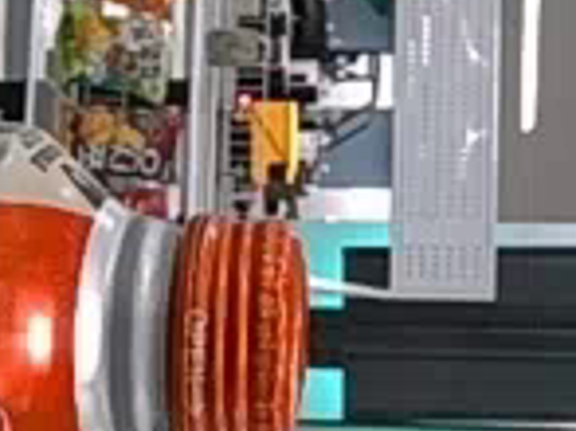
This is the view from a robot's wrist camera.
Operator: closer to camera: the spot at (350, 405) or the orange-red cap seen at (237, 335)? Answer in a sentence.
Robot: The orange-red cap seen at (237, 335) is closer to the camera.
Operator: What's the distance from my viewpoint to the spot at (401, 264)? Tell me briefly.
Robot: Somewhere near 1.59 m.
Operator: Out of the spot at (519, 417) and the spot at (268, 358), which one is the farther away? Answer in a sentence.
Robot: That's the spot at (519, 417).
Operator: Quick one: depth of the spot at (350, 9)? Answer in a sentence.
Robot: That's 8.80 m.
